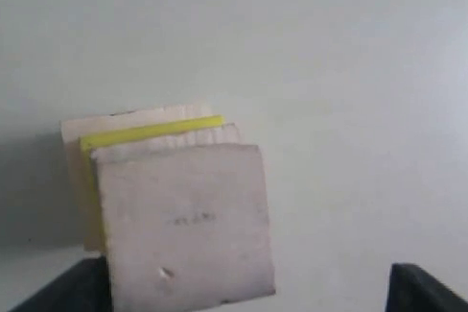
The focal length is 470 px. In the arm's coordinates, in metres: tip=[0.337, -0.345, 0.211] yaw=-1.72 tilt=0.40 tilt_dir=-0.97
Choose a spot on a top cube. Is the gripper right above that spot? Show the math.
Top cube: pixel (187, 230)
Going straight down, the gripper lands at: (257, 295)
Error right in the image ~ -0.018 m
Error up in the image ~ 0.018 m
Image right, in the arm's axes = (cos(yaw), sin(yaw)) = (cos(-1.72), sin(-1.72)) = (-0.149, -0.989)
Image up, in the arm's axes = (-sin(yaw), cos(yaw)) = (0.989, -0.149)
Move = error right * image right + error up * image up = -0.018 * (-0.149, -0.989) + 0.018 * (0.989, -0.149) = (0.020, 0.015) m
New position = tip + move = (0.337, -0.345) + (0.020, 0.015) = (0.357, -0.330) m
Length of the move = sqrt(0.020**2 + 0.015**2) = 0.025 m
Lined up (within 0.02 m)? 0.025 >= 0.02, so no
